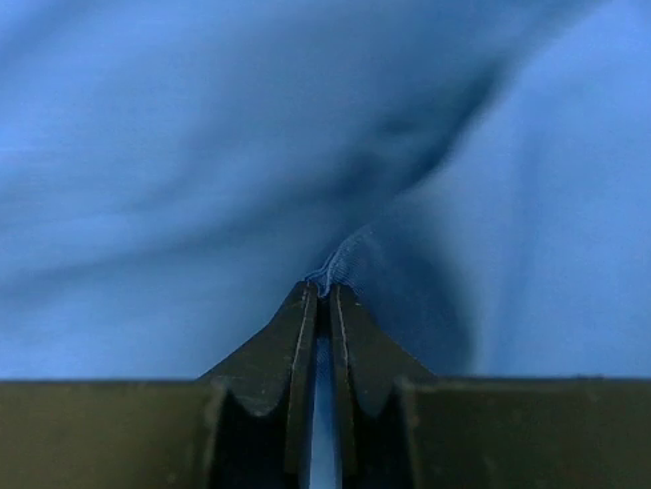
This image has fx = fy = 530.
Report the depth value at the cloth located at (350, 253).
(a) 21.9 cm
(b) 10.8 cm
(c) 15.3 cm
c
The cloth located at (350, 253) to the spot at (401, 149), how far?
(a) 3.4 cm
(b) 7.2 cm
a
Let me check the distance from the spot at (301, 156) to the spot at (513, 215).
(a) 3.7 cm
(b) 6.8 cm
b
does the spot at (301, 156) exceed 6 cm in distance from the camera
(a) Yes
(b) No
a
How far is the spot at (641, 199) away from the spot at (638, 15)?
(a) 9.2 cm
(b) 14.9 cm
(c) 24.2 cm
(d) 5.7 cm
d
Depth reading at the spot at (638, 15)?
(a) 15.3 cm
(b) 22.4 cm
a
